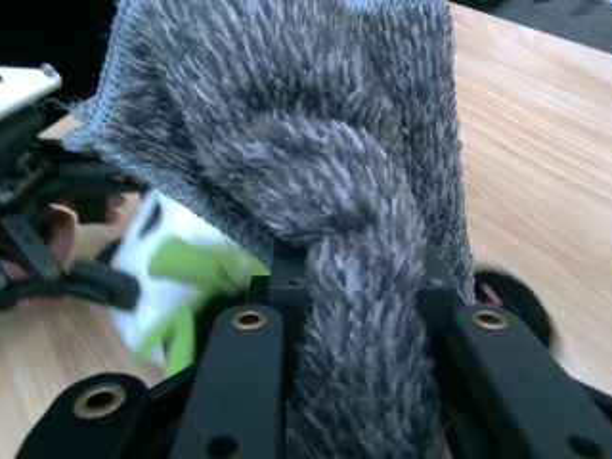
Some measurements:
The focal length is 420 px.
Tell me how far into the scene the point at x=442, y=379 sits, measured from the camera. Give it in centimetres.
approx. 7.4 centimetres
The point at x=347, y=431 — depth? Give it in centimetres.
approx. 7.0 centimetres
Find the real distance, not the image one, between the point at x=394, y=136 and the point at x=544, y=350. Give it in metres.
approx. 0.055 metres
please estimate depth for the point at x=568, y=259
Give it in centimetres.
approx. 26.0 centimetres
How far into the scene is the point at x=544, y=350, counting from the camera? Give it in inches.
approx. 2.5 inches
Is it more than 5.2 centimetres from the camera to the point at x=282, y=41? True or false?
true
